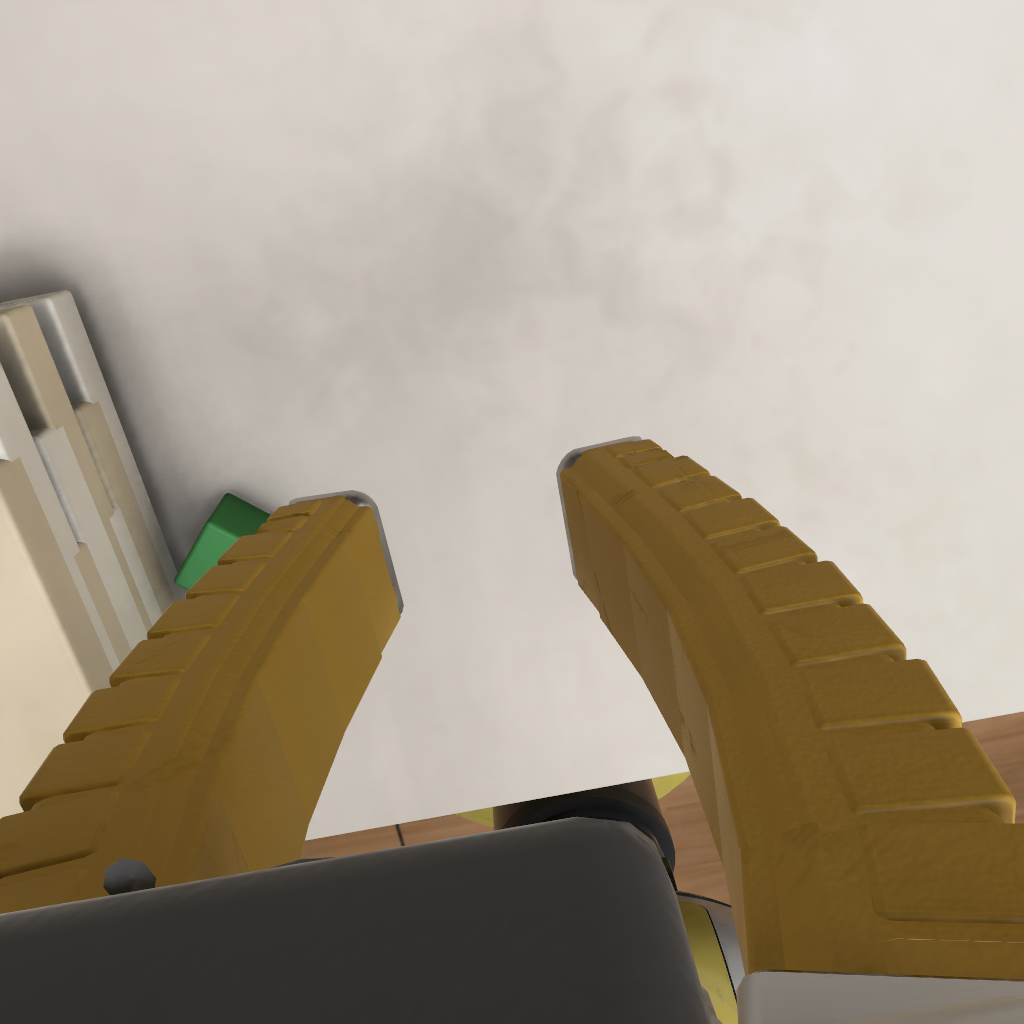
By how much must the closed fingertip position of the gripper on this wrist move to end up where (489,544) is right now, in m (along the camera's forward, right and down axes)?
(0.229, -0.004, 0.009)

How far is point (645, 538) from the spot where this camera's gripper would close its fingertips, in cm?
4.9

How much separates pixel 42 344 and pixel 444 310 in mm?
149

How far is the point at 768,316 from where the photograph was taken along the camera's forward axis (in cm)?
36.3

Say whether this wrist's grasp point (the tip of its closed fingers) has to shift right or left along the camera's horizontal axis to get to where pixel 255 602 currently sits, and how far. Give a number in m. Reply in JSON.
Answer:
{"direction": "left", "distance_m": 0.032}

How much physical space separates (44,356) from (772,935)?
315 mm

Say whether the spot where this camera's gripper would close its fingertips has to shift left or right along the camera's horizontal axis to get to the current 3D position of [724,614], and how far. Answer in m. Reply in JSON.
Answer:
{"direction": "right", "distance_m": 0.032}

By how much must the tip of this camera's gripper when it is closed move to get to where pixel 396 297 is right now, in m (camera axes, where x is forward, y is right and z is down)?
(0.183, -0.041, -0.094)

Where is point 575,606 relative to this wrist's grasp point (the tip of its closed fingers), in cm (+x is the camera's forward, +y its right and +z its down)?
(24.5, 3.7, 4.0)

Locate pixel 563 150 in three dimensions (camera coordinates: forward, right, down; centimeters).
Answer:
(33.3, 2.0, -14.0)

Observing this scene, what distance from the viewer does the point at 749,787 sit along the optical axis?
0.080 meters

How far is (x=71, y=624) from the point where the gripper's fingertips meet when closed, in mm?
189

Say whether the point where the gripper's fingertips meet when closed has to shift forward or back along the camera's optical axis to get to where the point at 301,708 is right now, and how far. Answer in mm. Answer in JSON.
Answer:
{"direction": "back", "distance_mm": 44}

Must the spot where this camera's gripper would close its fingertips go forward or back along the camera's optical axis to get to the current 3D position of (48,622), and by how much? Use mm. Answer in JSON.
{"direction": "forward", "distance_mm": 113}

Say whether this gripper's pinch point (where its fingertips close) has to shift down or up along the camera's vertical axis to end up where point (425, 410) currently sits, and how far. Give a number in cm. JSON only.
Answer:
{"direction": "up", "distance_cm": 5.0}

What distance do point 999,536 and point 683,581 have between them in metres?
0.365

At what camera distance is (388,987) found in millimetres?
28

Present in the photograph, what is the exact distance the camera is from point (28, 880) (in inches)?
3.26

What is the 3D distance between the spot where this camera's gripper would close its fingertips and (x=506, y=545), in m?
0.230

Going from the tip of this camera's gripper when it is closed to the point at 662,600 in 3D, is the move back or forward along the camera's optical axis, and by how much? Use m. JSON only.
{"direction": "back", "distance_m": 0.056}
